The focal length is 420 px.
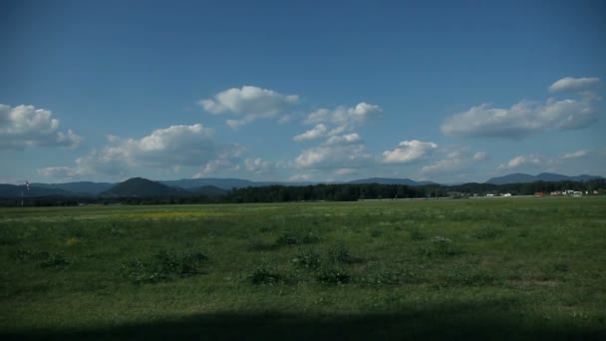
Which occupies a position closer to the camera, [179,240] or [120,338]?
[120,338]

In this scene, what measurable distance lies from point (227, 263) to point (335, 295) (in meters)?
6.53

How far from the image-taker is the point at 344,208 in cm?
6250

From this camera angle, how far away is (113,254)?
17797 mm

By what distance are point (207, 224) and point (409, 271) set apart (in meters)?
22.2

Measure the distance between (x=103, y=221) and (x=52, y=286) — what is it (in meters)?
28.0

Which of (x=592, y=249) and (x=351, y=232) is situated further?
(x=351, y=232)

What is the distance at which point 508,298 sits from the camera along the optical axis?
978cm

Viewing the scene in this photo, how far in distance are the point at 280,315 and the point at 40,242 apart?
1889cm

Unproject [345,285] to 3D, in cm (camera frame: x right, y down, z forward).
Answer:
(115, 313, 1132)

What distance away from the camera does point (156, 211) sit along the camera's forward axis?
195 ft

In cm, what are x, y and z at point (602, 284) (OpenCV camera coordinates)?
(791, 301, 1100)

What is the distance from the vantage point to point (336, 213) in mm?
47406

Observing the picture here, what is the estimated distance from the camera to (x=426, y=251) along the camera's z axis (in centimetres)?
1656

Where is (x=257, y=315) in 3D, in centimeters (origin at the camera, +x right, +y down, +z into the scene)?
(-95, 305, 876)

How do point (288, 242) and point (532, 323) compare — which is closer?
point (532, 323)

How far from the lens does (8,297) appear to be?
36.4 ft

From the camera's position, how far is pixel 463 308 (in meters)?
9.02

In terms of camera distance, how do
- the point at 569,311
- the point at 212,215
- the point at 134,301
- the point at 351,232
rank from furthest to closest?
the point at 212,215 → the point at 351,232 → the point at 134,301 → the point at 569,311

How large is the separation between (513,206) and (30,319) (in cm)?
5860

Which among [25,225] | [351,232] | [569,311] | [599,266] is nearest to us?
[569,311]

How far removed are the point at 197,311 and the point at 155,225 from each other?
2446 centimetres

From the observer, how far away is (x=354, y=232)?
2430cm
